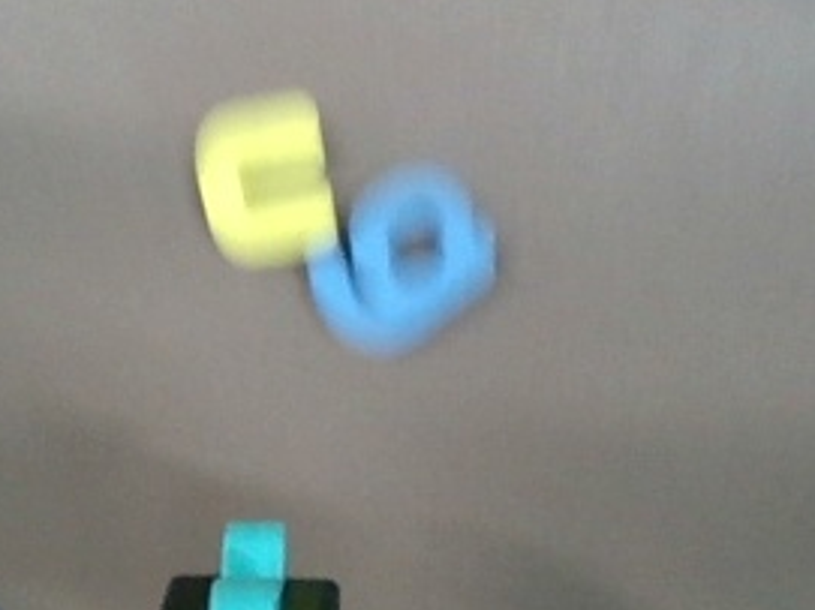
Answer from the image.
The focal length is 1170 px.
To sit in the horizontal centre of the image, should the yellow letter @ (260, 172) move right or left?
right
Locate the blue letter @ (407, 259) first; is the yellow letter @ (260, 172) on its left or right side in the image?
left
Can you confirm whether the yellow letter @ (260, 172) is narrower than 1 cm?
no
